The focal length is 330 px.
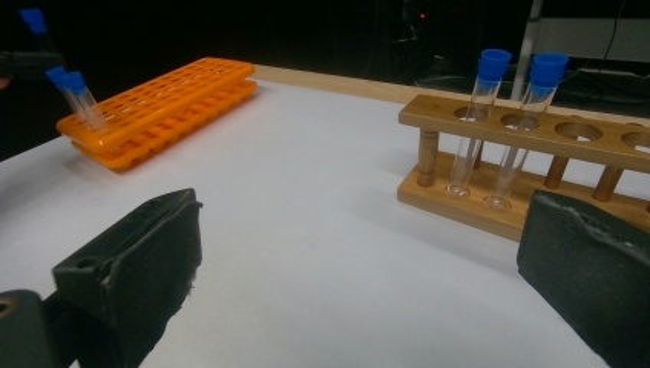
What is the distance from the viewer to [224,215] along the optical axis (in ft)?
1.01

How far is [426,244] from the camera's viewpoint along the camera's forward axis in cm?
24.9

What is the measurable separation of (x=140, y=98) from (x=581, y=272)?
49.6 centimetres

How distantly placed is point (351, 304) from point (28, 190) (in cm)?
40.9

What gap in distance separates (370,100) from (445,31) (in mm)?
1703

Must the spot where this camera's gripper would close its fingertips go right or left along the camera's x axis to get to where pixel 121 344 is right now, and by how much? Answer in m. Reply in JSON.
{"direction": "left", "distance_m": 0.046}

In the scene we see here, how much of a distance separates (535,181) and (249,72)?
0.39 meters

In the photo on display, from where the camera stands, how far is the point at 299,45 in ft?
5.17

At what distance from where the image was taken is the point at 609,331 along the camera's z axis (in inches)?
2.54

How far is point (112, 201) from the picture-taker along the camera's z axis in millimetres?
349

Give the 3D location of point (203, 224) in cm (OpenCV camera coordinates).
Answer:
(-10.9, 3.6, 30.2)

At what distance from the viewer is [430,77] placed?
195.4cm

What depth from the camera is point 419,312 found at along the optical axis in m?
0.21

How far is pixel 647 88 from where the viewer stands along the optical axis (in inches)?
59.97

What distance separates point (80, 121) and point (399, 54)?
1633 mm

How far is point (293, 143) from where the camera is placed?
0.39 metres

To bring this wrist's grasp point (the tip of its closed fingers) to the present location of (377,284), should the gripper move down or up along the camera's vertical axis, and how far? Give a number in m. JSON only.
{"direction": "down", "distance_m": 0.061}

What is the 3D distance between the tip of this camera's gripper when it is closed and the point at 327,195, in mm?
197

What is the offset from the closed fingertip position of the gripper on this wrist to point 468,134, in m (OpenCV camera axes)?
(0.085, -0.041, 0.103)

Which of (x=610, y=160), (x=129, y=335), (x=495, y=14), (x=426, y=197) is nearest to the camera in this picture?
(x=129, y=335)

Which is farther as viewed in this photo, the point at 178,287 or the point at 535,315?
the point at 535,315

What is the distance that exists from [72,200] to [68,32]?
82.4cm

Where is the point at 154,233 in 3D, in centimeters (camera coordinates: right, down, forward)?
(-3.5, 1.0, 6.7)

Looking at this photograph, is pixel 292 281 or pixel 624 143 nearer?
pixel 624 143

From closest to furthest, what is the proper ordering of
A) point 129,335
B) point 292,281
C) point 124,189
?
point 129,335 → point 292,281 → point 124,189

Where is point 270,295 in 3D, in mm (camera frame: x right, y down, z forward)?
(-37, 78, 235)

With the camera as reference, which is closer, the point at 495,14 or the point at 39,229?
the point at 39,229
